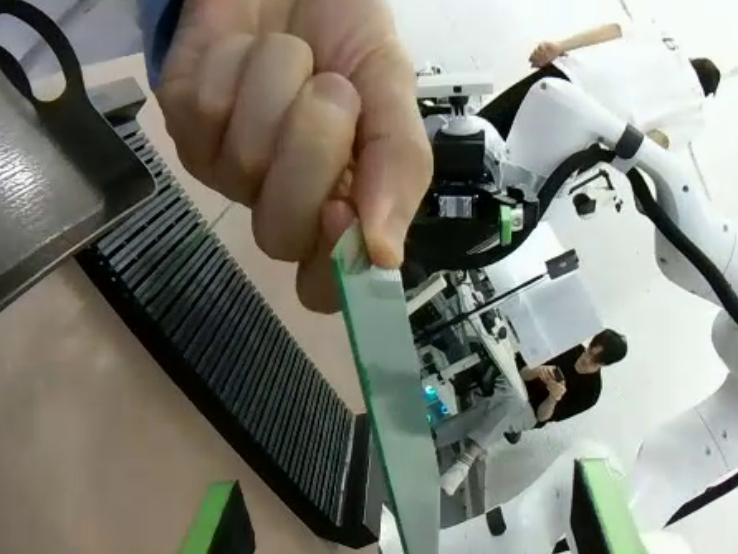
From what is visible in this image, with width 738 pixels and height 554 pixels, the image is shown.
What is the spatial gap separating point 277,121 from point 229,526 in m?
0.120

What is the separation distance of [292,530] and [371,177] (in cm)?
40.3

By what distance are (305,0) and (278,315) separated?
0.507 m

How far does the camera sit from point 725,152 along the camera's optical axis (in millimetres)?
3582

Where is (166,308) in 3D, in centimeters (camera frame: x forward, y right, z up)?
(47.1, -16.5, -2.4)

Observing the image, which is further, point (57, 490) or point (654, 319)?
point (654, 319)

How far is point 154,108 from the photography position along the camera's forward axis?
2.099 ft

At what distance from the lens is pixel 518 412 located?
2983 mm

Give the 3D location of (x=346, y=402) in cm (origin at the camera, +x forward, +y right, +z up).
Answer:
(72.3, -2.8, -15.3)

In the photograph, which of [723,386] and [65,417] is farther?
[723,386]

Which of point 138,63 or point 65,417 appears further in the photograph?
point 138,63

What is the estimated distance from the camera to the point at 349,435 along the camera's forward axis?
646 mm

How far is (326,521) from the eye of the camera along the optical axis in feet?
1.697

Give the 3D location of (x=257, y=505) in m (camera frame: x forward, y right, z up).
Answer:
(0.473, -0.095, -0.190)

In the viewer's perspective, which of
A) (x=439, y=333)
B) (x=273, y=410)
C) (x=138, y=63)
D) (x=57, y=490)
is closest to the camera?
(x=57, y=490)

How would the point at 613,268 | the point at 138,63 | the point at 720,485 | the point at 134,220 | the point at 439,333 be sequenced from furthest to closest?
the point at 613,268 > the point at 439,333 > the point at 720,485 > the point at 138,63 > the point at 134,220

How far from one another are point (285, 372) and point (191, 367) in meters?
0.145

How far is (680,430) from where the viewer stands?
717 mm

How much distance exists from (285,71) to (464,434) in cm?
294.3

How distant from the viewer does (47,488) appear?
0.982 feet

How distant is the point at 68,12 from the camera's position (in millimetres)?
676

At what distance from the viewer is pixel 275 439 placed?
515mm

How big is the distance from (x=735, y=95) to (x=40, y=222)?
4.248 meters
